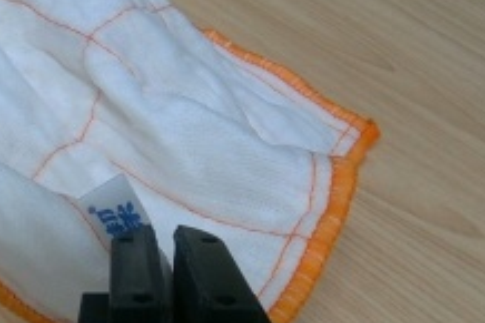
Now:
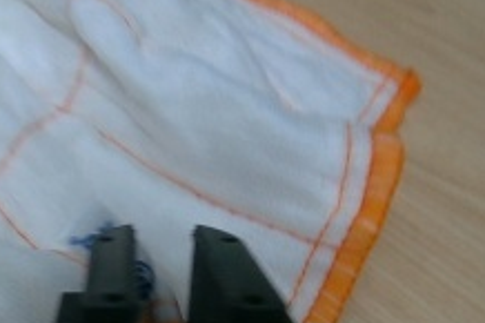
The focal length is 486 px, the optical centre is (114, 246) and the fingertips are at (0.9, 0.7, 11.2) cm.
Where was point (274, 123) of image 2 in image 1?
[256, 147]
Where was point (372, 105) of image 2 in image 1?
[337, 147]
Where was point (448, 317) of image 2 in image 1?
out of view
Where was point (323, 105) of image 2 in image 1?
[295, 144]
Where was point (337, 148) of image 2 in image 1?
[305, 166]
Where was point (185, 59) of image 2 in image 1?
[181, 99]
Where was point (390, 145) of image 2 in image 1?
[346, 164]
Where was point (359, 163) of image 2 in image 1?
[323, 177]
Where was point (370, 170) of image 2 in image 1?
[332, 181]
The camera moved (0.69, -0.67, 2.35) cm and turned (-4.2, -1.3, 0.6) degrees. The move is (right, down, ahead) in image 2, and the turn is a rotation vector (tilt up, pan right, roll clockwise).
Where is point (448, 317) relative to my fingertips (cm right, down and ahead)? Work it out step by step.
Match in image 1: out of view, so can't triangulate
Estimated depth ~ 13.5 cm
Right of the camera = (x - centre x) * depth / focal length = (448 - 114) * 13.5 / 486 = 9.3 cm
Down from the camera = (y - centre y) * depth / focal length = (317 - 246) * 13.5 / 486 = 2.0 cm
From the fingertips = (right, down, depth) - fingertips = (9.3, 2.0, 13.5) - (0.9, 0.7, 11.2) = (8.4, 1.3, 2.3) cm
Would closing now pinch that exact spot? no
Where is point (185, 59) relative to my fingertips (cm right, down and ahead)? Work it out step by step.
Match in image 1: (181, 99)
Lens distortion: small
With the camera's turn undone = (181, 99) rotated by (4.2, 1.3, -0.6) degrees = (192, 58)
Parallax in x = 192 - 185 = 7 px, too small to triangulate
Estimated depth ~ 16.5 cm
Right of the camera = (x - centre x) * depth / focal length = (185 - 114) * 16.5 / 486 = 2.4 cm
Down from the camera = (y - centre y) * depth / focal length = (59 - 246) * 16.5 / 486 = -6.3 cm
From the fingertips = (right, down, depth) - fingertips = (2.4, -6.3, 16.5) - (0.9, 0.7, 11.2) = (1.5, -7.0, 5.3) cm
Would closing now pinch that exact spot? no
